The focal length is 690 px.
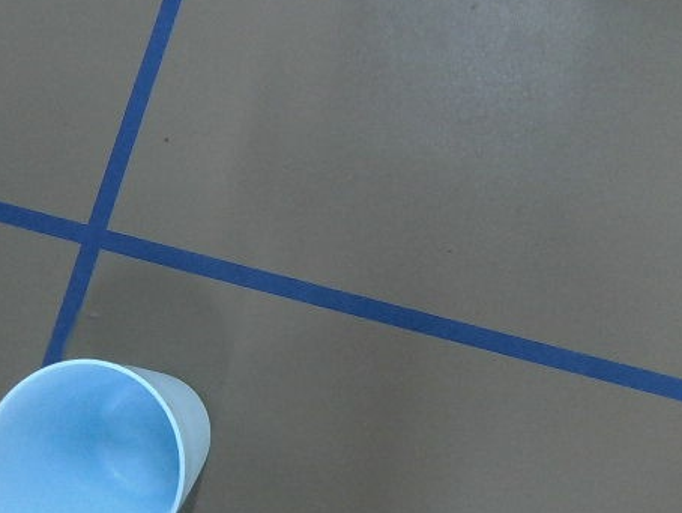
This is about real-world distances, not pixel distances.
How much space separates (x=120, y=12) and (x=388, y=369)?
23.3 centimetres

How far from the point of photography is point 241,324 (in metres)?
0.346

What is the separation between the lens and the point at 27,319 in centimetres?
35.2

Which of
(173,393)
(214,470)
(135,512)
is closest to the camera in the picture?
(173,393)

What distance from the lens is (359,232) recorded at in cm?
34.7

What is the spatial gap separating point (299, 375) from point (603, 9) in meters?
0.243

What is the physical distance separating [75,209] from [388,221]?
0.524ft

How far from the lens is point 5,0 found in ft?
1.211

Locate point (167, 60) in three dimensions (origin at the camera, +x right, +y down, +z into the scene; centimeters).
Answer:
(-9.1, -10.3, 36.1)

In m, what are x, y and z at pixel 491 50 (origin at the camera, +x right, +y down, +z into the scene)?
(0.078, -0.106, 0.352)

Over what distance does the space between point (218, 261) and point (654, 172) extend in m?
0.222

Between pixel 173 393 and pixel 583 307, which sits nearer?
pixel 173 393

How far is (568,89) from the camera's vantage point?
34.7 cm

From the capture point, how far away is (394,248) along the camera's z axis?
1.132ft

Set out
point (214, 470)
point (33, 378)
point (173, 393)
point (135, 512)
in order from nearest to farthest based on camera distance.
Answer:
1. point (33, 378)
2. point (173, 393)
3. point (135, 512)
4. point (214, 470)

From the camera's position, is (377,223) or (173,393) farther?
(377,223)

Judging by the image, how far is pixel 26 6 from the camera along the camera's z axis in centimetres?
36.8

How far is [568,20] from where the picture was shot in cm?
35.1

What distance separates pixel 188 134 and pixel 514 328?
0.191 metres

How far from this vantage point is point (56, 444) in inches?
12.37

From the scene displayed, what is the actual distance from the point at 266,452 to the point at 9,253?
0.164 meters

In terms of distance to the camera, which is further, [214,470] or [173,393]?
[214,470]

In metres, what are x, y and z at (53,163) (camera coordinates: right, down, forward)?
(-0.149, -0.048, 0.359)
